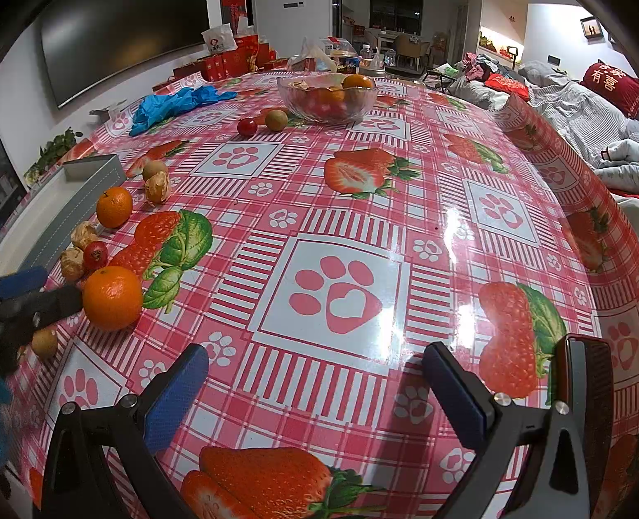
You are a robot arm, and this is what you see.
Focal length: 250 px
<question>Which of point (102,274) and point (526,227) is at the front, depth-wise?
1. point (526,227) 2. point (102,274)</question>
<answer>2</answer>
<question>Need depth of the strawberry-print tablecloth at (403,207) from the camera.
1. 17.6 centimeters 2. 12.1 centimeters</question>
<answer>1</answer>
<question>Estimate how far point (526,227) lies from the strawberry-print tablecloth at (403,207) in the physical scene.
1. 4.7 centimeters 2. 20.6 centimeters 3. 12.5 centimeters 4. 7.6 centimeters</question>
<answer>3</answer>
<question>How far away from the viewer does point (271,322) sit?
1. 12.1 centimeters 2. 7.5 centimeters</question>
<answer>1</answer>
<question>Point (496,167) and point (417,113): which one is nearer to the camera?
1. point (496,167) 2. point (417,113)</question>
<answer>1</answer>
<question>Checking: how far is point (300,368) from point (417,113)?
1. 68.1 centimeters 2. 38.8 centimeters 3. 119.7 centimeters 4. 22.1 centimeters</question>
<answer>2</answer>
